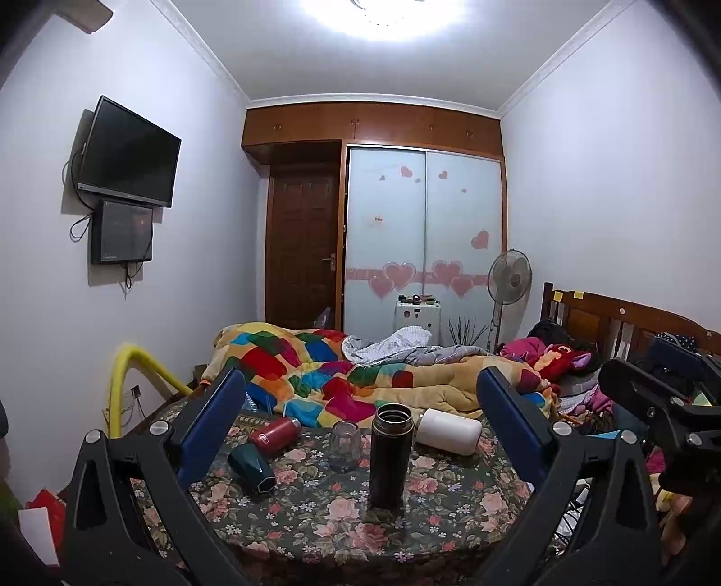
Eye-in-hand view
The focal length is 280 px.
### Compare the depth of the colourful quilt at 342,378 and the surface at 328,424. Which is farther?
colourful quilt at 342,378

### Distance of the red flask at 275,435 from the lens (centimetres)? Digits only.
52.0

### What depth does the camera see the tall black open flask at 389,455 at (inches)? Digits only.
14.0

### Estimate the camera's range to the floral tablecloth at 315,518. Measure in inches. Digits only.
13.8

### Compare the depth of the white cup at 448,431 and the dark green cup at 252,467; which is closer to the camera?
dark green cup

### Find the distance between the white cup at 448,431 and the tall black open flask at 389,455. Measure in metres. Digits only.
0.218

